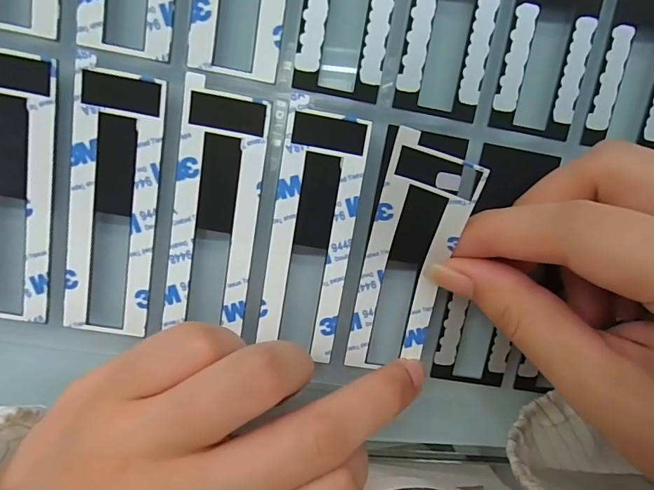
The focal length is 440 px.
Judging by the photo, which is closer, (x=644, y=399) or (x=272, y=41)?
(x=644, y=399)

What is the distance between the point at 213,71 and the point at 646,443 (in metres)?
0.163

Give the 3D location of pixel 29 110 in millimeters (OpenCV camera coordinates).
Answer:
(-91, -42, 146)

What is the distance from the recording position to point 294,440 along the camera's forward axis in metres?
0.118

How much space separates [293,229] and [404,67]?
6.4cm

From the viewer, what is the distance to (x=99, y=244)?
0.159m

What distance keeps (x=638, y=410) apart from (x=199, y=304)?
0.458ft

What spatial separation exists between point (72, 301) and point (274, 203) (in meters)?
0.077

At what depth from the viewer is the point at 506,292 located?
0.129 metres

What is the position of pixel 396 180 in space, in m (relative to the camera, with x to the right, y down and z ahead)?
(0.021, -0.020, 0.132)

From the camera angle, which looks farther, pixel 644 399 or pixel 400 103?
pixel 400 103

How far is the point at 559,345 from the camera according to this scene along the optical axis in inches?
4.74

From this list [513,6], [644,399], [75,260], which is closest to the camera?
[644,399]

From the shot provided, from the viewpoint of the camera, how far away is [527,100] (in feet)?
0.463

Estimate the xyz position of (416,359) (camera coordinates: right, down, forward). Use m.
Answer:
(0.033, 0.042, 0.161)

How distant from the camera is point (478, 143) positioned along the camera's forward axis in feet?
0.476

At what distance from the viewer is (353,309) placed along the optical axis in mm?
158

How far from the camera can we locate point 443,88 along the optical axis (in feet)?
0.463

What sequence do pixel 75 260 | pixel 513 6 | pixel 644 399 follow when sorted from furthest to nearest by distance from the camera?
1. pixel 75 260
2. pixel 513 6
3. pixel 644 399

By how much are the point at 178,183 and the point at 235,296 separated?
0.043 m

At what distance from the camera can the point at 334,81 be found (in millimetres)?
142
